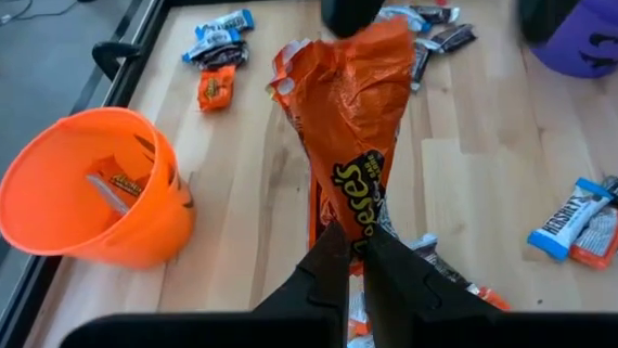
Operator: I want the one farther from the camera, the point at 51,333 or the orange candy wrapper at 352,120.
a) the orange candy wrapper at 352,120 b) the point at 51,333
Robot: b) the point at 51,333
Operator: How far does the camera sit from the point at 507,304?
a) 17.3 in b) 5.9 in c) 8.5 in d) 12.1 in
Robot: d) 12.1 in
Operator: What's the camera depth reading for the point at 467,296?
a) 5.1 in b) 2.5 in c) 1.2 in
Robot: b) 2.5 in
Operator: Let me know the depth of the point at 596,194.
a) 37.1 in b) 12.9 in c) 62.9 in d) 21.8 in
Robot: b) 12.9 in
